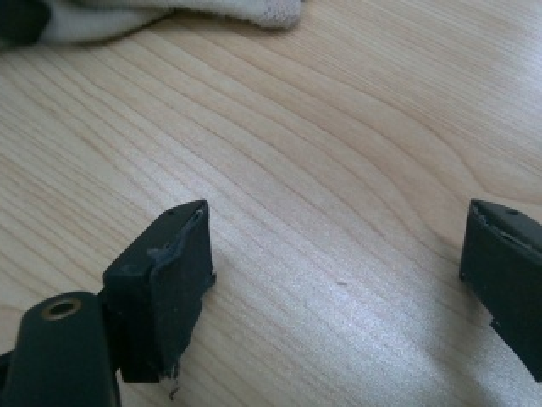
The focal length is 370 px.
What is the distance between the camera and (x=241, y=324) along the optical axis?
10.1 centimetres

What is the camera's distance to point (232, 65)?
150 mm

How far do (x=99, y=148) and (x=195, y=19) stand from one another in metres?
0.07

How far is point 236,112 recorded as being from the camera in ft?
0.45

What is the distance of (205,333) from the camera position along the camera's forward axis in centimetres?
10.0

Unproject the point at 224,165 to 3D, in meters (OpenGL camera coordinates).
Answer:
(-0.015, 0.013, -0.127)

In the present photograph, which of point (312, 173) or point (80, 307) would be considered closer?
point (80, 307)

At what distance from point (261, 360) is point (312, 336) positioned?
0.01m

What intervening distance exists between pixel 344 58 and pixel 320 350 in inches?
4.40

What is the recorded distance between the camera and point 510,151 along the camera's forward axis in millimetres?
120

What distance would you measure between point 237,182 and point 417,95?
0.08m

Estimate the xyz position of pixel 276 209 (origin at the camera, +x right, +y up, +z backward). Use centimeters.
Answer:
(0.2, -0.2, -11.7)

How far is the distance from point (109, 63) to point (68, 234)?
0.248 ft

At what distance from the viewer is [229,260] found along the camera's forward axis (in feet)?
0.36

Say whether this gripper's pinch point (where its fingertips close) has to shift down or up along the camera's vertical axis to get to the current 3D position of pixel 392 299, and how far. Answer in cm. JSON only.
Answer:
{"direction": "down", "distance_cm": 2.0}

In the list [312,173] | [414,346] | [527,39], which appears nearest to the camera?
[414,346]

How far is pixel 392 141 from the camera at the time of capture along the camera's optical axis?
0.413ft

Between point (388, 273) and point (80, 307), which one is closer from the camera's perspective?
point (80, 307)

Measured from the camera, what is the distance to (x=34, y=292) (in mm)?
110

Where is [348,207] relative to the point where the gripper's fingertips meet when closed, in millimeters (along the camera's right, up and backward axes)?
(5, 5, -4)

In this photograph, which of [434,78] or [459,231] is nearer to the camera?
[459,231]

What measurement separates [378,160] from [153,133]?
0.263ft

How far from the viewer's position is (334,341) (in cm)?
9.6

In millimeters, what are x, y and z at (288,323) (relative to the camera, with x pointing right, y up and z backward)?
(5, -32, -100)

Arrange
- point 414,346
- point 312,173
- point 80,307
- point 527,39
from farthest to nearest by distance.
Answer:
1. point 527,39
2. point 312,173
3. point 414,346
4. point 80,307

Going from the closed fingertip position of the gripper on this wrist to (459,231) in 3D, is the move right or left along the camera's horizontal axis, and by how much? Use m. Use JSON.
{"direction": "right", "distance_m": 0.038}

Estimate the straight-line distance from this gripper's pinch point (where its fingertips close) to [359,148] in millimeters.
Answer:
32
